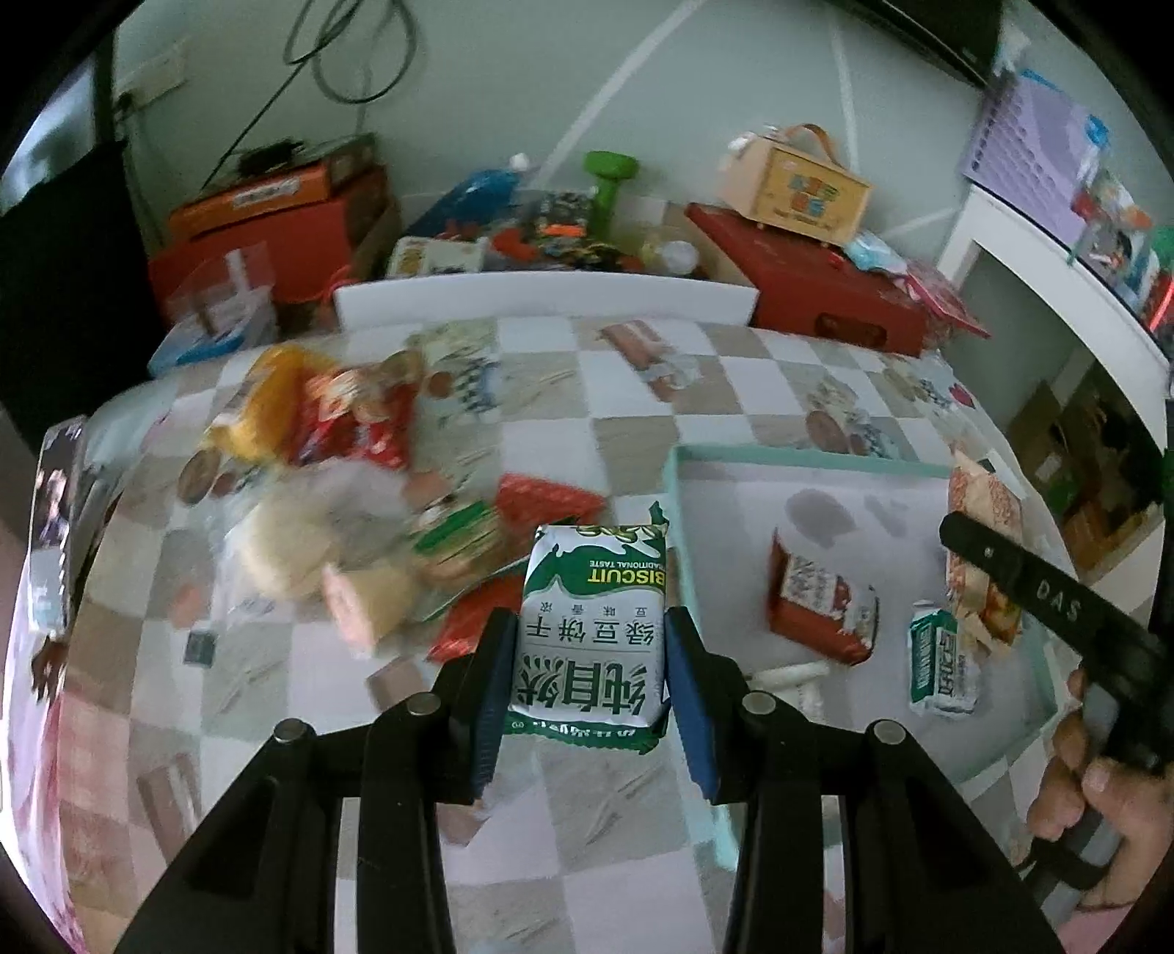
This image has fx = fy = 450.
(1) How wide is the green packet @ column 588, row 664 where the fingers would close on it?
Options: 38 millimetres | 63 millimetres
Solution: 38 millimetres
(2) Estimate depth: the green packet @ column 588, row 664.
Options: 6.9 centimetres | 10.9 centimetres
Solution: 10.9 centimetres
